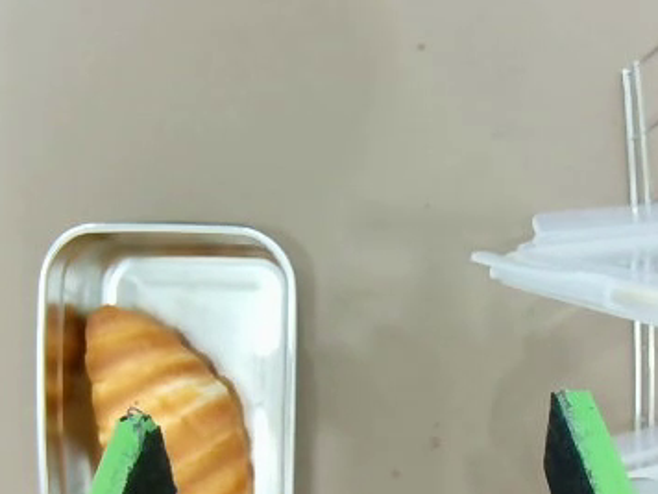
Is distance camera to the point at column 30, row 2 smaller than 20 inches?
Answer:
Yep.
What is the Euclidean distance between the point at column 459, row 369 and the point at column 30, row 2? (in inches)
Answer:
13.5 inches
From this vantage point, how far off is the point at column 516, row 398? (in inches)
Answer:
Its depth is about 13.0 inches.
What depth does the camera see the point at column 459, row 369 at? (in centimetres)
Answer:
It's about 33.6 centimetres away.
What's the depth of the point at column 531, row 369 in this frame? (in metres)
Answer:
0.331 metres or so.
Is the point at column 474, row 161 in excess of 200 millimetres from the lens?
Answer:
Yep.
